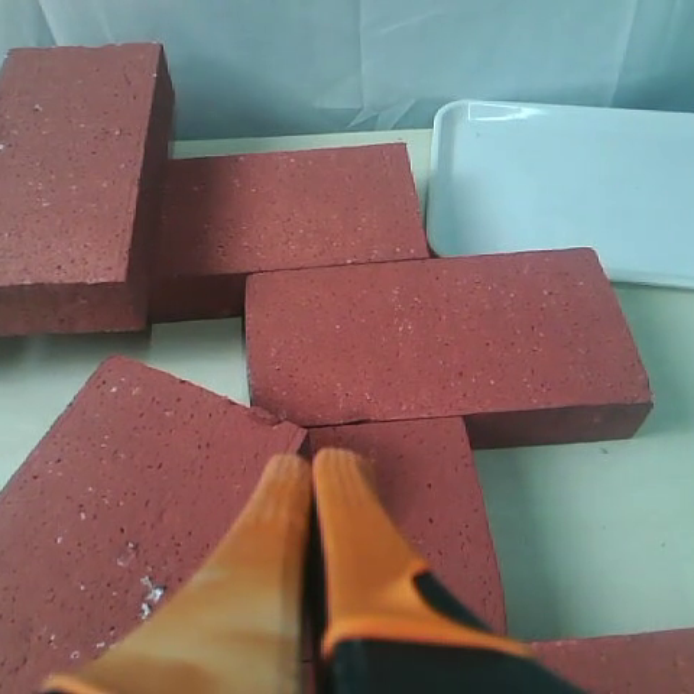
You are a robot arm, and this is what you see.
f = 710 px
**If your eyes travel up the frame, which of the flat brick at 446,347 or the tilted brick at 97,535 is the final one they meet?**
The flat brick.

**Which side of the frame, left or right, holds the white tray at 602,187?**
Right.

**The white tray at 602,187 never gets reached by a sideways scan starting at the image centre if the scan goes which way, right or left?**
Left.

